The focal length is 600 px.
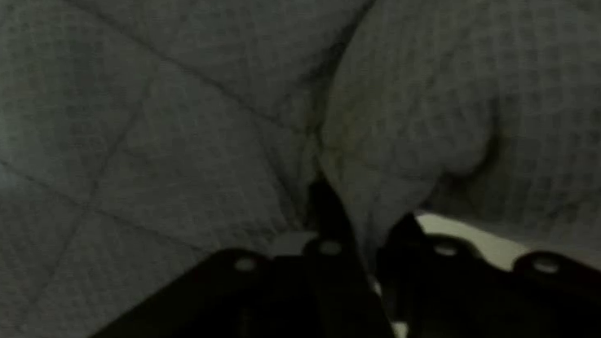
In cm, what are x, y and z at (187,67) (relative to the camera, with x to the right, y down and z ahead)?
(-3.0, -2.7, 15.5)

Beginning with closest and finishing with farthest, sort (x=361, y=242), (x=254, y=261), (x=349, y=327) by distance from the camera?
(x=349, y=327) → (x=254, y=261) → (x=361, y=242)

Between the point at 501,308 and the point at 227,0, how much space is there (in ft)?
0.311

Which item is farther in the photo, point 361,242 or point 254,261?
point 361,242

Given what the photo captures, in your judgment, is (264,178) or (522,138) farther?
(264,178)

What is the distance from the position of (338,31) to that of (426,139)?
0.040m

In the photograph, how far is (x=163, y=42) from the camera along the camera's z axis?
0.502 ft

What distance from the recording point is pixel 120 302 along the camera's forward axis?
0.169 meters

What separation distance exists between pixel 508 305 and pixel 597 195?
0.134 feet

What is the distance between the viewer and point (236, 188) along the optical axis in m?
0.160

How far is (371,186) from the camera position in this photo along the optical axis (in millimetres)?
136

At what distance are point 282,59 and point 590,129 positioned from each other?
71mm

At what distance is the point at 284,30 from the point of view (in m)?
0.151

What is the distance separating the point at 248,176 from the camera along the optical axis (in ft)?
0.524

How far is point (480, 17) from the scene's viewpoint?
0.408 ft

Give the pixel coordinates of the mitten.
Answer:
[57, 135]

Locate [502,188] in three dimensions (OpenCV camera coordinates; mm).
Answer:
(43, 4, 135)

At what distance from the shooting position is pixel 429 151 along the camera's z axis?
130 millimetres
